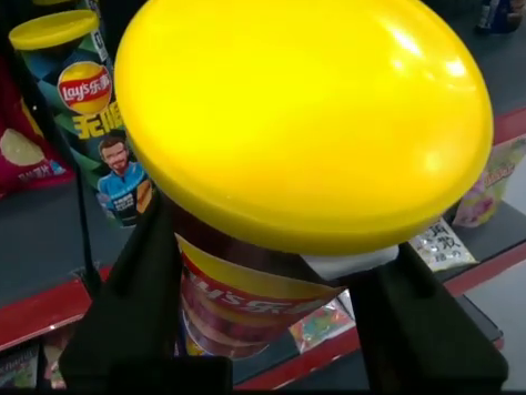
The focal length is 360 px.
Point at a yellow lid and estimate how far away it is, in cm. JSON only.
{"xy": [49, 30], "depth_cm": 27.1}
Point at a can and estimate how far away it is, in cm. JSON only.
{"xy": [493, 18], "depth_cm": 62.2}
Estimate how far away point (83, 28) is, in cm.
27.4
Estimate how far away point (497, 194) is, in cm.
80.9
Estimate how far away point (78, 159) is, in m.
0.34
